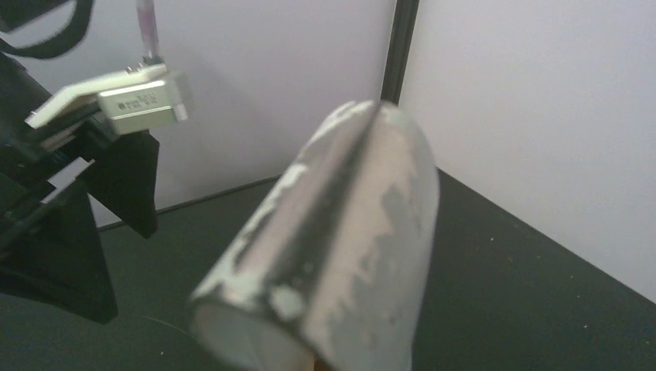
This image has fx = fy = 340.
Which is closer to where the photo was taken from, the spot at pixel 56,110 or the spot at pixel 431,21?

the spot at pixel 56,110

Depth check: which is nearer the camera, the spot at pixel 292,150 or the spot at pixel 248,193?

the spot at pixel 248,193

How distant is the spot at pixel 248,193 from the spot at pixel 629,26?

53 centimeters

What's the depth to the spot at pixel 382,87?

70 centimeters

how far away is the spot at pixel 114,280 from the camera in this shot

39 centimeters

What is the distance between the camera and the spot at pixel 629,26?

38 centimeters

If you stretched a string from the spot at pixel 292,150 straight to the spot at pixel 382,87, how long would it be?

23 centimeters

